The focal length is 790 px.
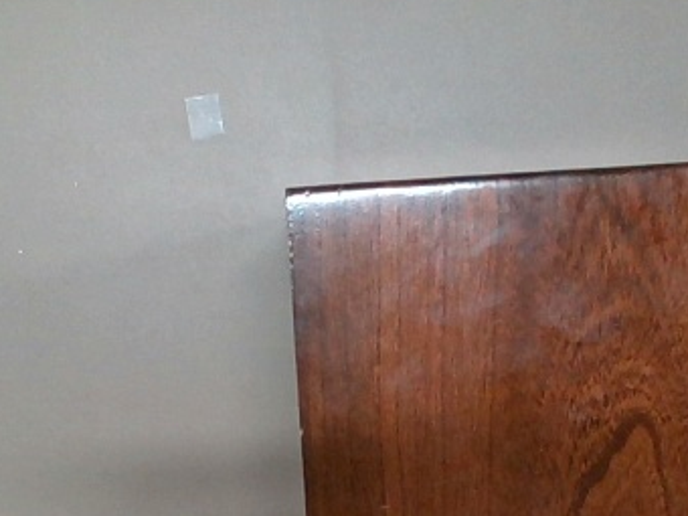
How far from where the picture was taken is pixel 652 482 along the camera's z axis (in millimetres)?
363

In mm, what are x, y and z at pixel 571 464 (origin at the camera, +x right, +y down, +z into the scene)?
(104, 95, 361)

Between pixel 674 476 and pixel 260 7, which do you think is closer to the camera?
pixel 674 476

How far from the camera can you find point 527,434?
360mm

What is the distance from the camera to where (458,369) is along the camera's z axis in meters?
0.359

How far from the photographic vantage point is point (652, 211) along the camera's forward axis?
1.197 feet

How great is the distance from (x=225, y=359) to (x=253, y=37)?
0.751 feet

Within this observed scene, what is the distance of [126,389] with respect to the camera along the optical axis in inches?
22.01

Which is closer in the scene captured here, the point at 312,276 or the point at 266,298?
the point at 312,276

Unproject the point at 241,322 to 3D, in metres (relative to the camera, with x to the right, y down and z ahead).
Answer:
(-0.074, 0.047, 0.564)

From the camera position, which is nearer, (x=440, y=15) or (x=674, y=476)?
(x=674, y=476)

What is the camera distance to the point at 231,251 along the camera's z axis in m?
0.563

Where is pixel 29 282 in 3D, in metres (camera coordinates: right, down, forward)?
(-0.229, 0.017, 0.556)

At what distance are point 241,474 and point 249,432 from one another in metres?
0.033

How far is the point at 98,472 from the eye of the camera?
558 mm

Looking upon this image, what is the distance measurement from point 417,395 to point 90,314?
11.71 inches

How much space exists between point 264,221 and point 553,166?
209 millimetres

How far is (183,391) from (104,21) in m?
0.269

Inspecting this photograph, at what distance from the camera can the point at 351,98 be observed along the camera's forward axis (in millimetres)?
568

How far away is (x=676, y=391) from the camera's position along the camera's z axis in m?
0.364

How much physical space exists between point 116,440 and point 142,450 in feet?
0.068
